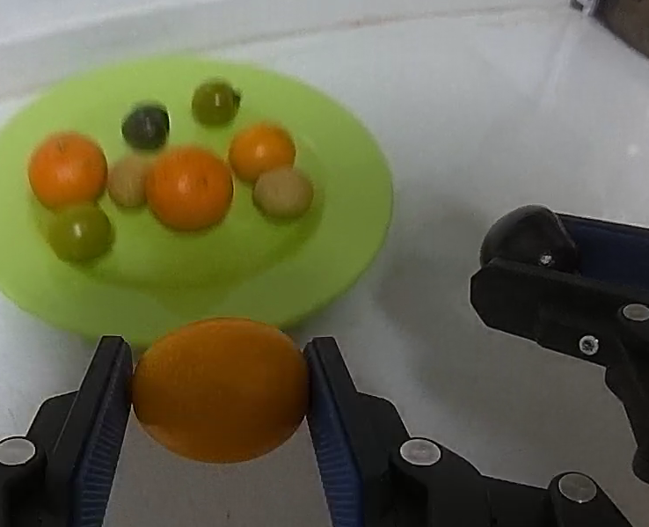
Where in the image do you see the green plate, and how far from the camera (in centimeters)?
(346,234), 25.1 centimeters

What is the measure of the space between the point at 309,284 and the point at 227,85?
0.458ft

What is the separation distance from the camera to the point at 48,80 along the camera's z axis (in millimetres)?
321

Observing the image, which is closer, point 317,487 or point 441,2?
point 317,487

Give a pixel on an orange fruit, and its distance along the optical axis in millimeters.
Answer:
[218, 388], 99 millimeters

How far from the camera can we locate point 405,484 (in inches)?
3.05

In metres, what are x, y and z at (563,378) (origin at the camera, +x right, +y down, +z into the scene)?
(0.114, 0.055, 0.234)

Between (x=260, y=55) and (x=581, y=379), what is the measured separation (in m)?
0.309

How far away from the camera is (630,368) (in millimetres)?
96

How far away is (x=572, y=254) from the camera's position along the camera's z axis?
14.4cm

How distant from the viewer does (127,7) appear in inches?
12.85

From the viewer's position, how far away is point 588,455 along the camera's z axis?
0.685 ft

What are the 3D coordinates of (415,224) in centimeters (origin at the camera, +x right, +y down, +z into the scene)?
(4.9, -2.0, 28.4)

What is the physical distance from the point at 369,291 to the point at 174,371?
0.523 feet

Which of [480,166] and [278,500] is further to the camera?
[480,166]

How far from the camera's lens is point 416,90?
0.381m

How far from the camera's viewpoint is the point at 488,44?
0.463 metres

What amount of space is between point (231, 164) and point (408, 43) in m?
0.245

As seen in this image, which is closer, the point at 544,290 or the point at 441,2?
the point at 544,290

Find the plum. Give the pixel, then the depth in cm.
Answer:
(527, 237), 14.4 cm
